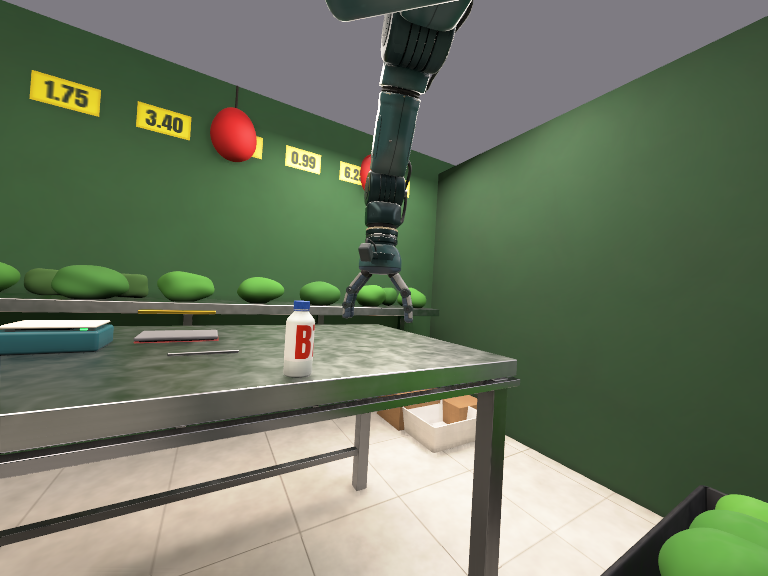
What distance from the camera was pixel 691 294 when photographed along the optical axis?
1.40 m

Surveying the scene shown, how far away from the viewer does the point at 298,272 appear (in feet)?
7.70

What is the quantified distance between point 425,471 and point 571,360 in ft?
3.71

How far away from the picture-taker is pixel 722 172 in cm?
133.2

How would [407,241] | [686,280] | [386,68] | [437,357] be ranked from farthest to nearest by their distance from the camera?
1. [407,241]
2. [686,280]
3. [437,357]
4. [386,68]

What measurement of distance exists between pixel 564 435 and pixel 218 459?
2.11m

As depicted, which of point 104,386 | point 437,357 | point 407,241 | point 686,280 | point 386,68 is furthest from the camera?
point 407,241

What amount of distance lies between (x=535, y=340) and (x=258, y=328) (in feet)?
5.92

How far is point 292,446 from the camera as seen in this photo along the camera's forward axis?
1.89 metres

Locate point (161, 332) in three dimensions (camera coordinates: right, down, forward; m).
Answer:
(-0.673, 0.135, 0.884)

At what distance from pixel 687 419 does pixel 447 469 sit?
120.6cm

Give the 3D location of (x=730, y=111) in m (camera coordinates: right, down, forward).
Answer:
(1.569, -0.799, 1.322)

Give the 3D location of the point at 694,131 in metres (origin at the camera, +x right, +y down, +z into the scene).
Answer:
(1.509, -0.761, 1.419)

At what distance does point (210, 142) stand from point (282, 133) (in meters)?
0.52

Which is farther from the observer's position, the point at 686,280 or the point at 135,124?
the point at 135,124

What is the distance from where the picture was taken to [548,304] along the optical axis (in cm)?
198.5

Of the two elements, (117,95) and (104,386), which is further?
(117,95)

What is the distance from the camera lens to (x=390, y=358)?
31.08 inches

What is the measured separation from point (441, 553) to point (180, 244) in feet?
7.30

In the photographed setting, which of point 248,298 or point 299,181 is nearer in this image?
point 248,298

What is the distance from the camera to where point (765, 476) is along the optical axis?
1.18 m

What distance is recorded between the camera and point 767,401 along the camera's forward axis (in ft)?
3.90

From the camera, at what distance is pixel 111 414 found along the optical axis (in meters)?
0.41
